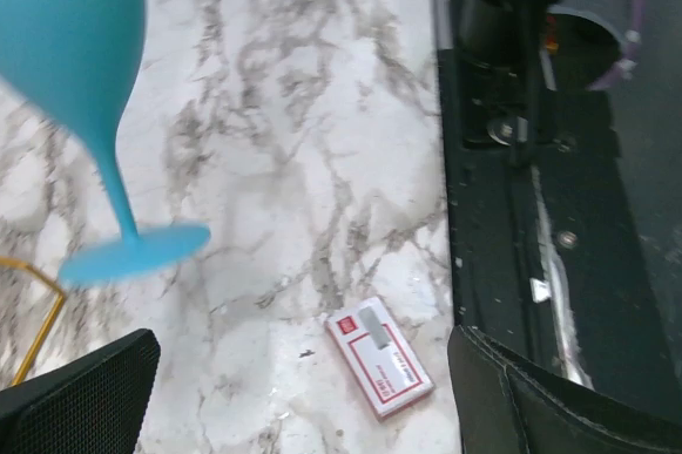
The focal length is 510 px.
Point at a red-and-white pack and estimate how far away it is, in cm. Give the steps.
Pixel: (389, 372)
Edge pixels: (352, 307), (407, 404)
Size in the image = √((407 - 352)² + (404 - 307)²) = 112 px
Real size ≈ 6.7 cm
Depth = focal length · real size / size in the image = 510 · 6.7 / 112 = 30.5 cm
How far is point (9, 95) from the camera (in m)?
0.46
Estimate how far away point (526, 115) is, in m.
0.38
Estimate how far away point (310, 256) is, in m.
0.35
